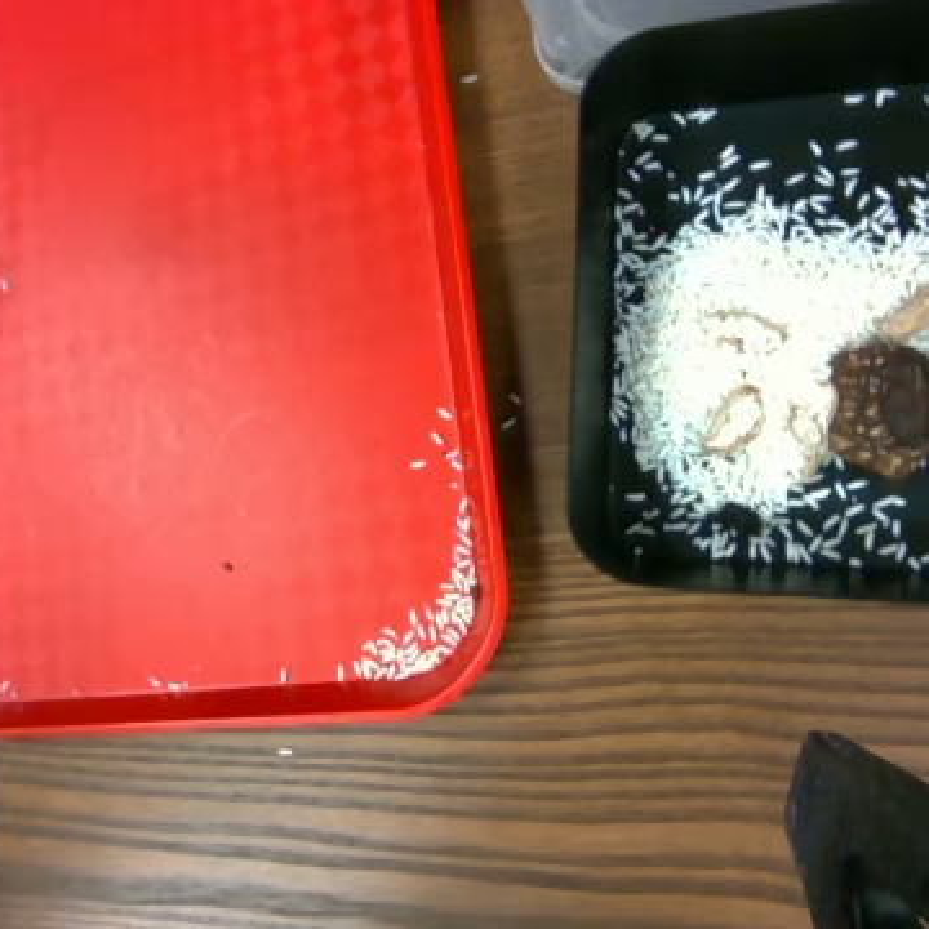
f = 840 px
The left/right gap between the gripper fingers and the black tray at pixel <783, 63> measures 0.133 metres to the right.
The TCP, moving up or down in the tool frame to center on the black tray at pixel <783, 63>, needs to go 0.077 metres up.
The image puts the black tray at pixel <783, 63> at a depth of 0.282 metres.
